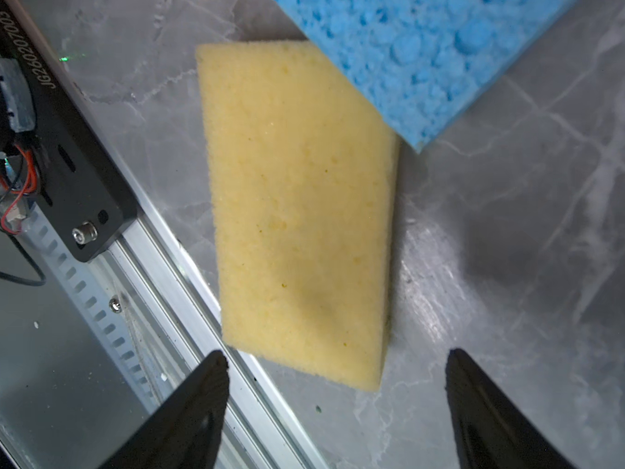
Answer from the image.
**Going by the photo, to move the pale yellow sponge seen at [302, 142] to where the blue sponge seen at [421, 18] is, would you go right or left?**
right

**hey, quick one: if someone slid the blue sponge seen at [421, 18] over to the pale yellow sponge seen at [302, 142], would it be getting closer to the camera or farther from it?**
farther

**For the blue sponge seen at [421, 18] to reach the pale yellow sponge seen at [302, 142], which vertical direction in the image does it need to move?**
down

